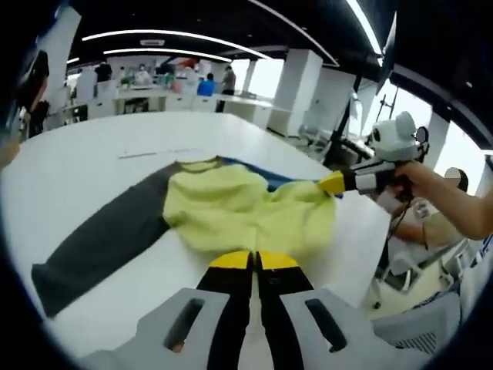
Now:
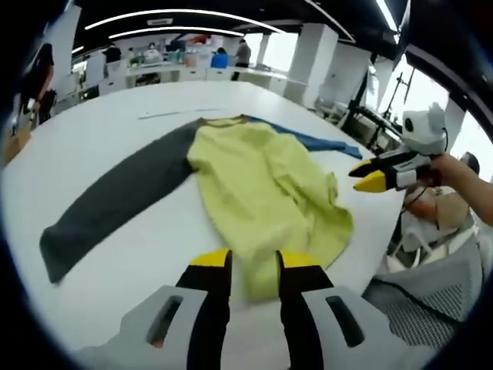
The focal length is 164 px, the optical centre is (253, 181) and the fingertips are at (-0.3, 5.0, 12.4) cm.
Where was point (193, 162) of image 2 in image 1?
[168, 217]
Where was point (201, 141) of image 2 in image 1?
[175, 191]
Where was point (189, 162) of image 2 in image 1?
[163, 217]
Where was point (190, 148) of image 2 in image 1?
[165, 199]
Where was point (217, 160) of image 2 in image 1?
[193, 211]
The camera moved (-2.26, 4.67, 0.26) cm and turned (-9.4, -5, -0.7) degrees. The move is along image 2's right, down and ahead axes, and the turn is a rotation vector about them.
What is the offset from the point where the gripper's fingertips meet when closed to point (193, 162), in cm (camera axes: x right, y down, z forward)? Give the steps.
Same point in image 1: (168, 217)
Lens distortion: too large to triangulate
Depth by eye ~ 24.6 cm
Right of the camera ~ -9.4 cm
Down from the camera ~ -3.0 cm
Offset = (right, down, depth) - fingertips = (-9.4, -3.0, 24.6) - (-0.3, 5.0, 12.4) = (-9.1, -8.0, 12.2) cm
Between the fingers? no
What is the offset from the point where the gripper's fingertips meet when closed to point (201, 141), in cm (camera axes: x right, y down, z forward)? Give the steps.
Same point in image 1: (175, 191)
Lens distortion: too large to triangulate
Depth by eye ~ 30.3 cm
Right of the camera ~ -10.1 cm
Down from the camera ~ -7.8 cm
Offset = (right, down, depth) - fingertips = (-10.1, -7.8, 30.3) - (-0.3, 5.0, 12.4) = (-9.8, -12.8, 17.9) cm
Between the fingers? no
